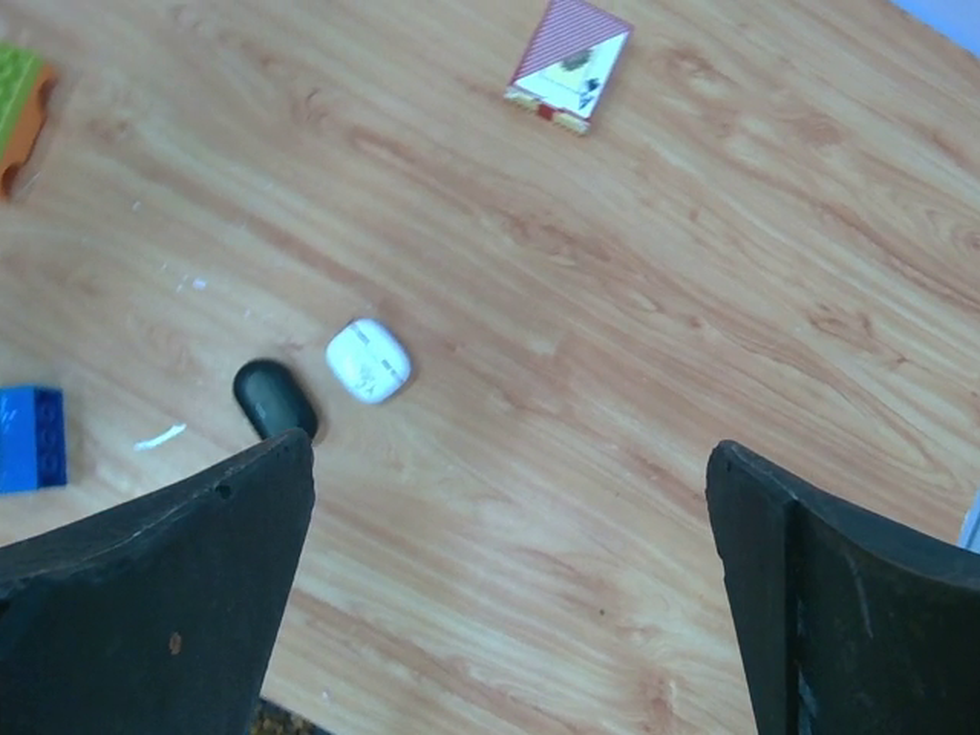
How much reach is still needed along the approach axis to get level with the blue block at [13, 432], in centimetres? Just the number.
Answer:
13.8
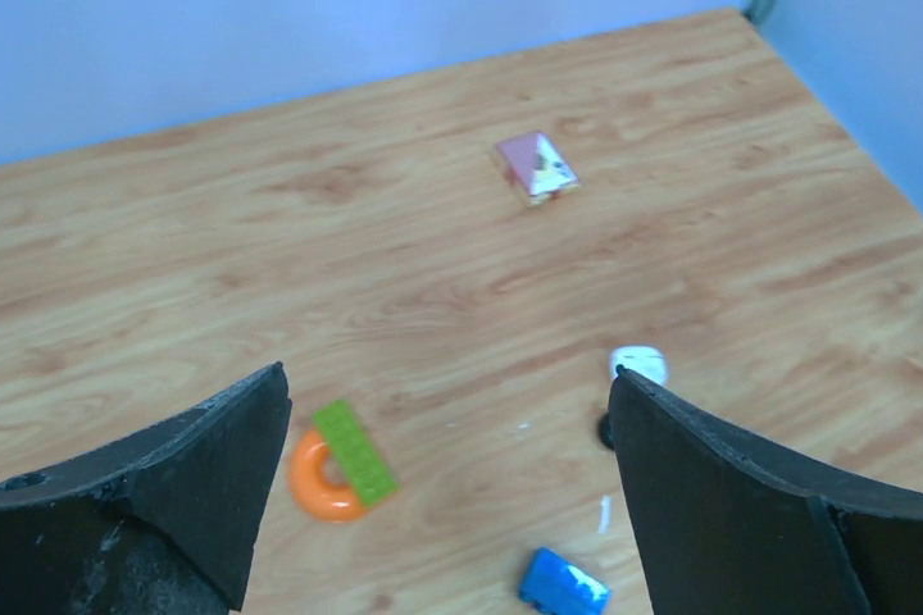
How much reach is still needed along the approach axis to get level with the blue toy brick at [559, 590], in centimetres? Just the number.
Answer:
2.5
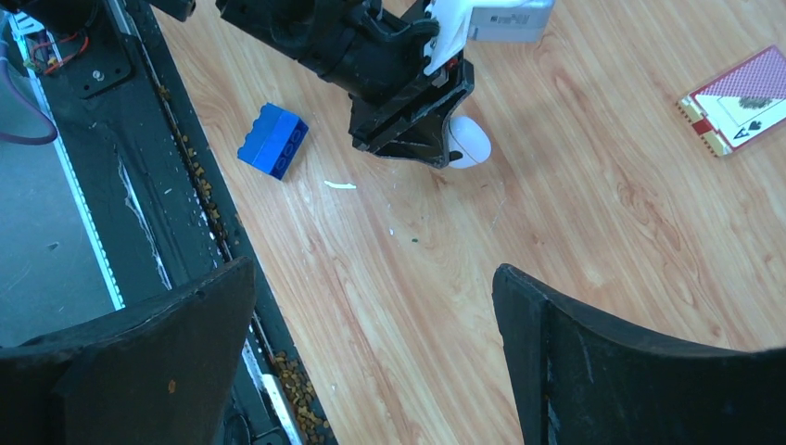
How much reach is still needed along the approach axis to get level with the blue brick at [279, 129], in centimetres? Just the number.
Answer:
23.6
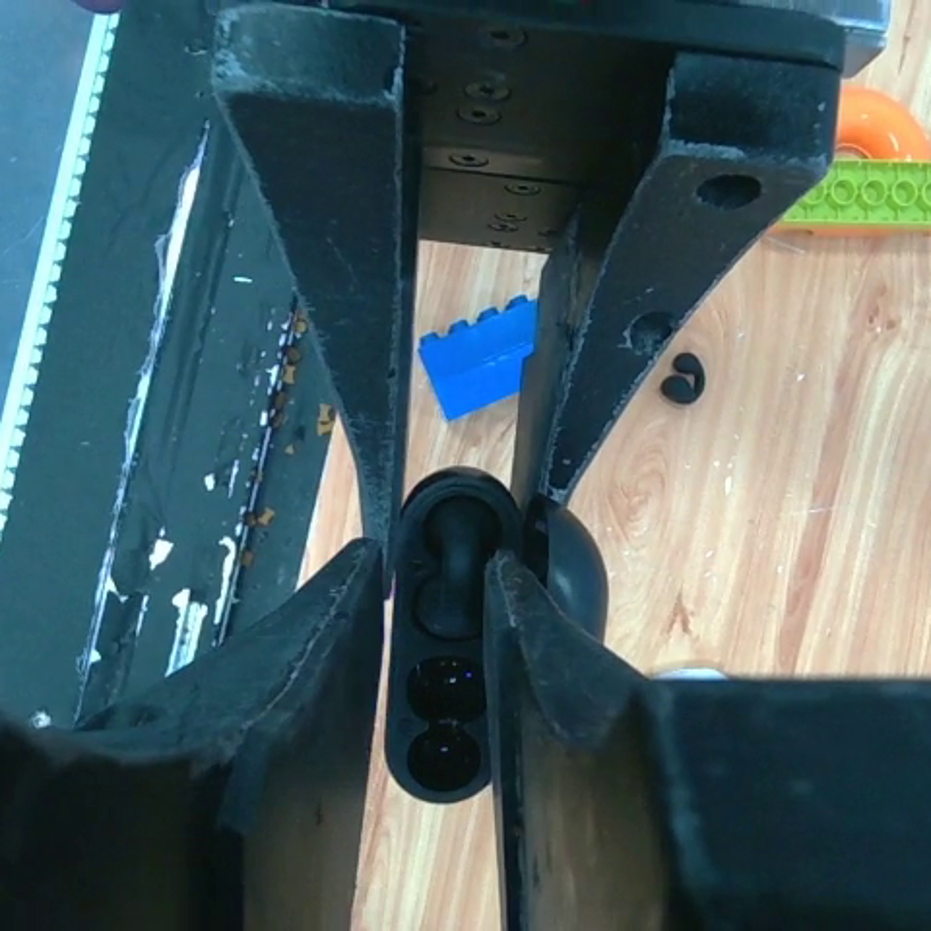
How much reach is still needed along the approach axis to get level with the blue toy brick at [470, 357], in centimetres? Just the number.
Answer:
21.5
